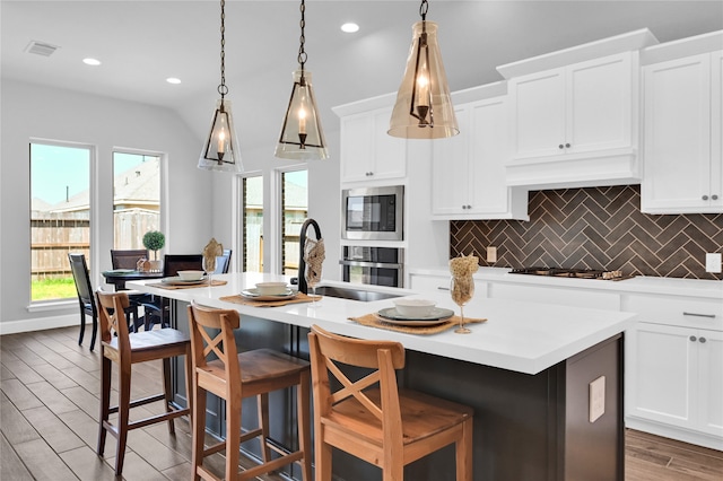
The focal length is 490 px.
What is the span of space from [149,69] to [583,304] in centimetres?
482

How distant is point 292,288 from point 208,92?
4.35 metres

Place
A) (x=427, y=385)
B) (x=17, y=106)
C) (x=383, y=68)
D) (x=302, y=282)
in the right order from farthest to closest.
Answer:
(x=17, y=106) → (x=383, y=68) → (x=302, y=282) → (x=427, y=385)

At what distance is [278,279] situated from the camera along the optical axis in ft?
10.8

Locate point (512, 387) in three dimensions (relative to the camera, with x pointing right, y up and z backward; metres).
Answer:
(0.49, -0.48, -1.61)

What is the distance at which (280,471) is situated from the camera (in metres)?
2.45

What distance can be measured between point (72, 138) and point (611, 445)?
259 inches

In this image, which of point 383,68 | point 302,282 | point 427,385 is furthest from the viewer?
point 383,68

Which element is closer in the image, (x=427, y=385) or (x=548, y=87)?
(x=427, y=385)

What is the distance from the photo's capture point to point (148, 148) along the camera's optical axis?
6.79 metres

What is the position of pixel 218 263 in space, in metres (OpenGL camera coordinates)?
(-1.70, -0.28, -5.84)

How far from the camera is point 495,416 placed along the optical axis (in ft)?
5.40

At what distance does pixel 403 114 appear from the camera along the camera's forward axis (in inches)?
75.2

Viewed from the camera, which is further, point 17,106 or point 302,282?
point 17,106

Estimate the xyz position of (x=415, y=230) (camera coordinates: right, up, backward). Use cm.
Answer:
(46, 8, -421)

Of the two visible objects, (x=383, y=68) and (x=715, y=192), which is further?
(x=383, y=68)

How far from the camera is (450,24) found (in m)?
3.69

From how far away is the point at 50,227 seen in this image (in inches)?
240

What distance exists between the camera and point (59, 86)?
19.4 feet

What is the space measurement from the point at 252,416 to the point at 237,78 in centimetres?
399

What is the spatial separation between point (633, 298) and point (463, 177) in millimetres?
1670

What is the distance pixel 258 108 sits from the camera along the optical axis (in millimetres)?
5969

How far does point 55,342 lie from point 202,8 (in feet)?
12.7
